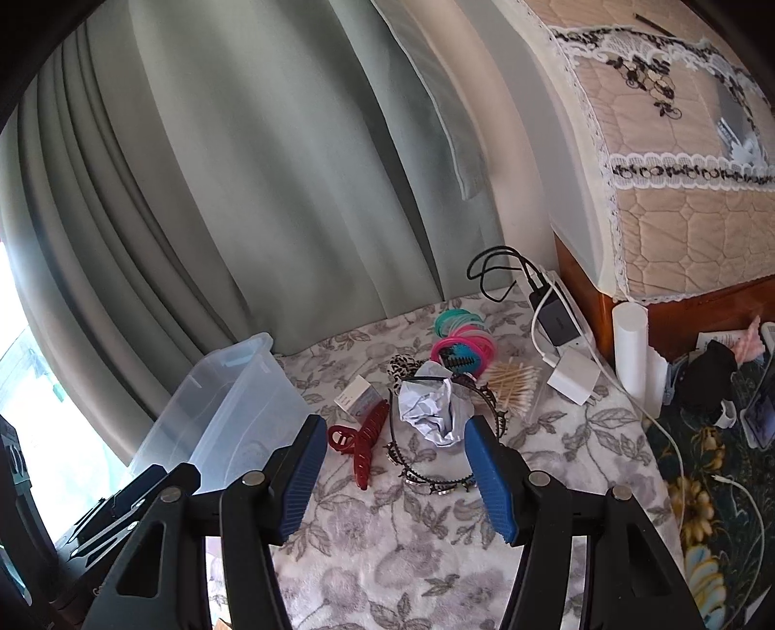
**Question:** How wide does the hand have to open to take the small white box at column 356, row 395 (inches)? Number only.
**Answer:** 1.7

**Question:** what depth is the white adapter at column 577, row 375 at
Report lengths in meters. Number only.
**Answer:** 0.267

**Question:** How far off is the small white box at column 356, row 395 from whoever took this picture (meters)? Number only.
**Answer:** 0.344

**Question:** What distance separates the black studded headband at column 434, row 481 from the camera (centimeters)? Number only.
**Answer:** 27.3

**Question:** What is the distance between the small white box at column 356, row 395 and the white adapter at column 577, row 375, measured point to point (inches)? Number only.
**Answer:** 9.8

